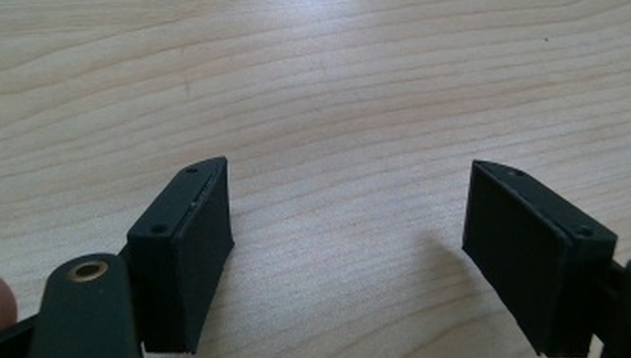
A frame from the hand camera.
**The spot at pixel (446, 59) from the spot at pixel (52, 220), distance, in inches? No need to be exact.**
Around 5in.

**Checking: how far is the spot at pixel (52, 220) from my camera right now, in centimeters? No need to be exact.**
Around 11cm.

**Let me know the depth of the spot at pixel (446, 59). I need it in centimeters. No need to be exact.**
Around 15cm.

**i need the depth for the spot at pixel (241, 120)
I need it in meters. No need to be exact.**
Around 0.13m.

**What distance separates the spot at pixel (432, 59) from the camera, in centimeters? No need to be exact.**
Around 15cm.

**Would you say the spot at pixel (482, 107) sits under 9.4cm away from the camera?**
Nope.

